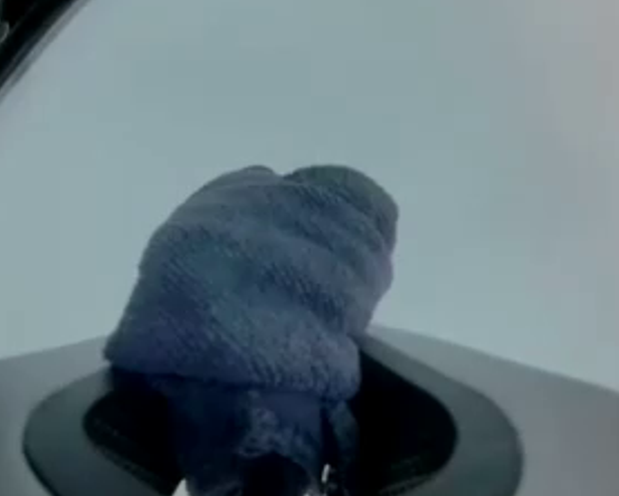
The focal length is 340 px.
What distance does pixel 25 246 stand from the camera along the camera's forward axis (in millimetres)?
200

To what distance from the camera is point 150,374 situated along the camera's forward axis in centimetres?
7.0

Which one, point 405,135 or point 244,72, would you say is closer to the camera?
point 405,135

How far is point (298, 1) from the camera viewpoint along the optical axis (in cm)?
12.7

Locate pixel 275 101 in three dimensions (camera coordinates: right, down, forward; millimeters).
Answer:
(-14, -61, 130)

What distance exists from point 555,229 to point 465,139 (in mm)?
41

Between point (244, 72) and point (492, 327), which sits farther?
point (244, 72)

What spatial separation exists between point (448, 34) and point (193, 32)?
13.0 centimetres

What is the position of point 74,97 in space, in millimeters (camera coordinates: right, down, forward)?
(-167, -99, 187)

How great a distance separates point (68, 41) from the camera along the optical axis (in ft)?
0.645

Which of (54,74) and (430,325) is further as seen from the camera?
(54,74)

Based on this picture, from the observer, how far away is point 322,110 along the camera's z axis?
0.403 ft

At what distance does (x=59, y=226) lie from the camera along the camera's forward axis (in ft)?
0.603

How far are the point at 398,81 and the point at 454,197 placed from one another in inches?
1.86

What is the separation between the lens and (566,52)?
0.295 ft

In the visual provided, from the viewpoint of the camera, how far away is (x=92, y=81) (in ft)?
0.590

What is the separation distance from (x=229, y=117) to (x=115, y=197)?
8.2cm
